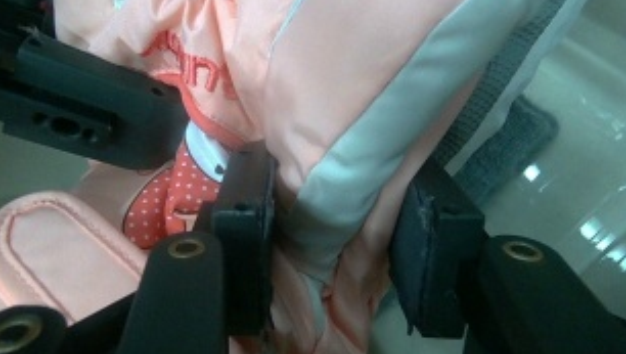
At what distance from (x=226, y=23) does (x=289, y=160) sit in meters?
0.029

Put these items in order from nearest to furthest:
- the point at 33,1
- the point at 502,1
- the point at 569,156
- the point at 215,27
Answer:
the point at 502,1, the point at 215,27, the point at 33,1, the point at 569,156

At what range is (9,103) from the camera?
0.085m

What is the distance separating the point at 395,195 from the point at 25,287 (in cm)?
7.5

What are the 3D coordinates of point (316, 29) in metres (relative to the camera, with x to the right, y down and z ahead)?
(0.000, -0.025, 0.074)

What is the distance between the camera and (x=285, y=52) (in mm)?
78

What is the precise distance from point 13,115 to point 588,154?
0.185 meters

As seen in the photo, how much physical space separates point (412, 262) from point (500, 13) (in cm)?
4.4

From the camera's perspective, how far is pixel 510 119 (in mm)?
175

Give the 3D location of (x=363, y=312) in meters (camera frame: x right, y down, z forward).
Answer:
(0.011, 0.029, 0.099)

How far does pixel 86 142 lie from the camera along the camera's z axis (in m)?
0.087

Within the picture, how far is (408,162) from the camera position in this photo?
86mm

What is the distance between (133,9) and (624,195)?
0.172 metres

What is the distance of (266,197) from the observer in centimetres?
7.8

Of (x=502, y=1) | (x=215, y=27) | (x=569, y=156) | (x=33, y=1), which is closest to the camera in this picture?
(x=502, y=1)

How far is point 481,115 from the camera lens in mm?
101

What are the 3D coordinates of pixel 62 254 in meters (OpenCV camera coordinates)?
(-0.050, 0.016, 0.086)

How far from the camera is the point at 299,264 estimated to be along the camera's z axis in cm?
9.2

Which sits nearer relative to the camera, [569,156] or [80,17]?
[80,17]

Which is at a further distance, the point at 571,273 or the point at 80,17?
the point at 80,17

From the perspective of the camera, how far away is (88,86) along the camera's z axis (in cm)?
9.2

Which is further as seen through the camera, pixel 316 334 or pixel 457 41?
pixel 316 334

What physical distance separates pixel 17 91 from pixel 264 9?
0.175 ft
